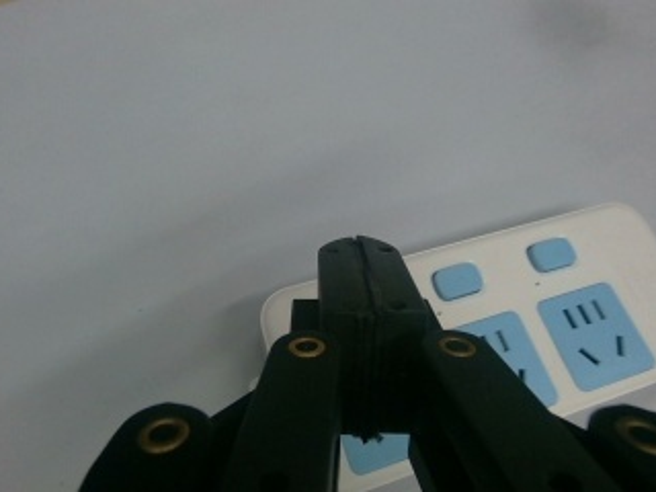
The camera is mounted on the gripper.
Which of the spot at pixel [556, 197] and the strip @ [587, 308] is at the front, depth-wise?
Looks like the strip @ [587, 308].
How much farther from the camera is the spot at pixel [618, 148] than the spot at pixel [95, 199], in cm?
4.6 centimeters.
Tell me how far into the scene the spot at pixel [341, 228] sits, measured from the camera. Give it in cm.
About 20.7 centimeters from the camera.
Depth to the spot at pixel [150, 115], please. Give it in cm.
Maybe 22.1 centimeters.
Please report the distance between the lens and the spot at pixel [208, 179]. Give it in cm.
Somewhere near 20.9 centimeters.
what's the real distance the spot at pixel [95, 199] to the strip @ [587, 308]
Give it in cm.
They're about 21.1 centimeters apart.
